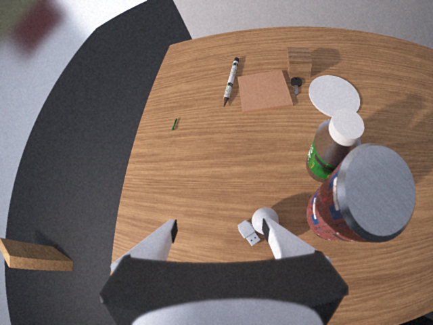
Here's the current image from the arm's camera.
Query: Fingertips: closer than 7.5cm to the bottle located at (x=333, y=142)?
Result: no
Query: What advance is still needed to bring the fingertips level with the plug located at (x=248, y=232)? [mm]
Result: 59mm
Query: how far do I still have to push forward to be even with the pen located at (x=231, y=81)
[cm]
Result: 19.0cm
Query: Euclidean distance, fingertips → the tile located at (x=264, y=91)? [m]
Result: 0.220m
